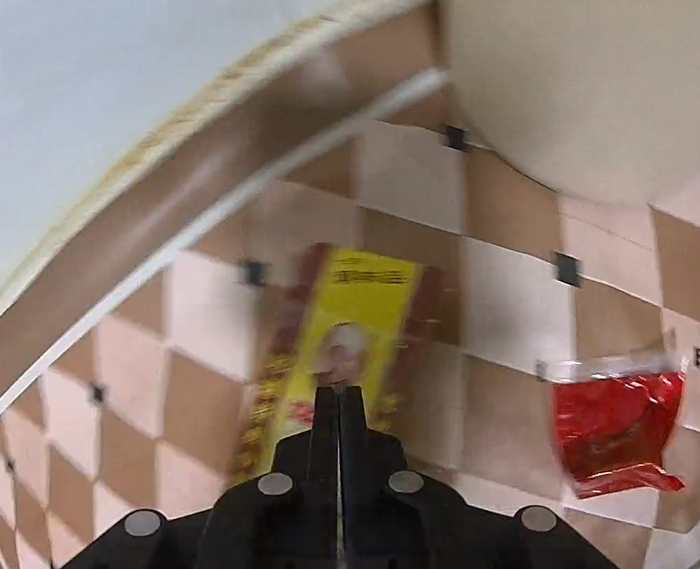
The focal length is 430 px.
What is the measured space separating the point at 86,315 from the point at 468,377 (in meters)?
0.206

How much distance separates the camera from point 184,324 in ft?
0.651

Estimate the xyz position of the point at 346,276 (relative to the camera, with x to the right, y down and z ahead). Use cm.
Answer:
(-0.2, -0.3, 18.7)

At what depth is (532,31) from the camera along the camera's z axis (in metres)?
0.136

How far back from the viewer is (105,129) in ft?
0.584

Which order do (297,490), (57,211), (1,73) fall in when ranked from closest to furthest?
1. (297,490)
2. (1,73)
3. (57,211)

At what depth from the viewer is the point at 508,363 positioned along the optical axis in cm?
16.3

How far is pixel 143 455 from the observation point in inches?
7.29

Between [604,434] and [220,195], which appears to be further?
[220,195]

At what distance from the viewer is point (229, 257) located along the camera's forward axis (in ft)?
0.662

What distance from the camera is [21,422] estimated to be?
207 mm

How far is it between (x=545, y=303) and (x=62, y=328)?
260mm

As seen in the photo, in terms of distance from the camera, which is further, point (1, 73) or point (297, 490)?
point (1, 73)

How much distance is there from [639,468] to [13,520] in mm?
370

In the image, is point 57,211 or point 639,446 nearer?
point 639,446

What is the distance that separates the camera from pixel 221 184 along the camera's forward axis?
0.692 ft

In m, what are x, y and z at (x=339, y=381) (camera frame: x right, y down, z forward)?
(-0.004, 0.040, 0.175)

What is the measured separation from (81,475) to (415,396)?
0.191 meters

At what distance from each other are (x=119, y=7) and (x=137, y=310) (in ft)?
0.497

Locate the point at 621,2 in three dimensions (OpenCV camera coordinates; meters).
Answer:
(0.092, -0.094, 0.097)

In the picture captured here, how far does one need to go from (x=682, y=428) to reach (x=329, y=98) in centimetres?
23.5

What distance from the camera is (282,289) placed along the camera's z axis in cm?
19.2

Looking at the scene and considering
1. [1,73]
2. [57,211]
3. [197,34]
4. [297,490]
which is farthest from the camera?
[57,211]
